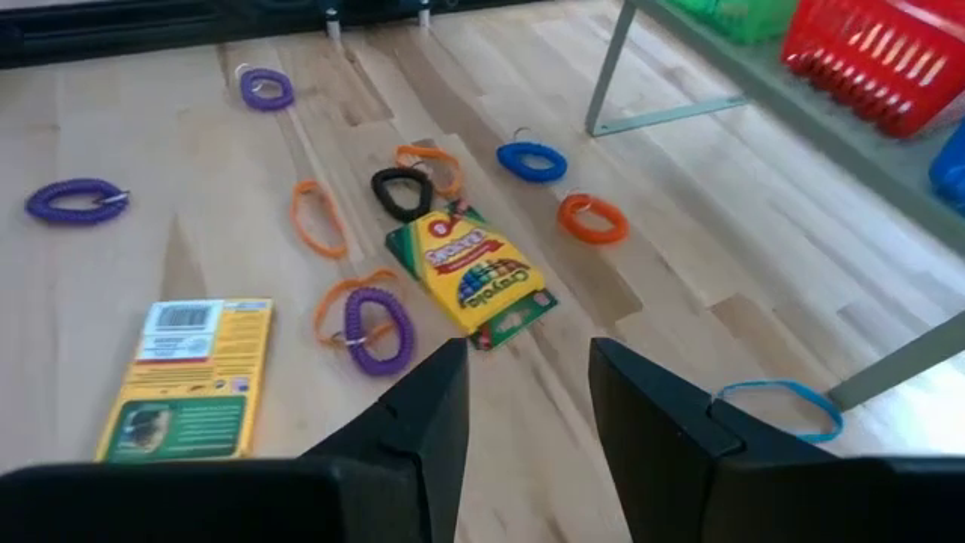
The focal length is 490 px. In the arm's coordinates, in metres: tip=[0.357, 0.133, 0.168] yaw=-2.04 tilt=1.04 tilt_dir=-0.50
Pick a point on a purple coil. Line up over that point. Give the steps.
Purple coil: pixel (377, 367)
Where the gripper would land: (497, 526)
Gap right in the image: about -0.072 m
Gap up in the image: about 0.082 m
Image right, in the arm's axes = (cos(yaw), sin(yaw)) = (cos(-2.04), sin(-2.04)) = (-0.452, -0.892)
Image up, in the arm's axes = (-sin(yaw), cos(yaw)) = (0.892, -0.452)
Move = gap right * image right + gap up * image up = -0.072 * (-0.452, -0.892) + 0.082 * (0.892, -0.452) = (0.106, 0.027) m
Goal = tip + move = (0.357, 0.133) + (0.106, 0.027) = (0.463, 0.160) m
Distance to move = sqrt(0.106^2 + 0.027^2) = 0.109 m
Lined up already (within 0.02 m)? 0.109 >= 0.02, so no
